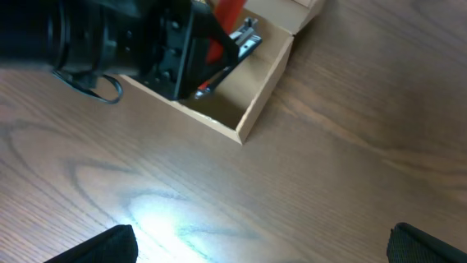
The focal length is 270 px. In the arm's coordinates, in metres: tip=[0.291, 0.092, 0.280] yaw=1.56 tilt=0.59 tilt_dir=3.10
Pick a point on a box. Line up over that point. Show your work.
Box: at (228, 110)
Spot straight below the gripper: (256, 203)
Gap right in the picture ≈ -0.043 m
Gap up in the picture ≈ 0.136 m
Picture right, in the arm's axes = (cos(yaw), sin(yaw)) = (cos(1.56), sin(1.56)) = (0.011, 1.000)
Picture up, in the arm's axes = (-sin(yaw), cos(yaw)) = (-1.000, 0.011)
Move = gap right * picture right + gap up * picture up = -0.043 * (0.011, 1.000) + 0.136 * (-1.000, 0.011) = (-0.136, -0.042) m
Goal = tip + move = (0.291, 0.092) + (-0.136, -0.042) = (0.155, 0.050) m
Length of the move = sqrt((-0.136)^2 + (-0.042)^2) = 0.142 m
Lined up before the move (within 0.02 m)? 0.142 >= 0.02, so no
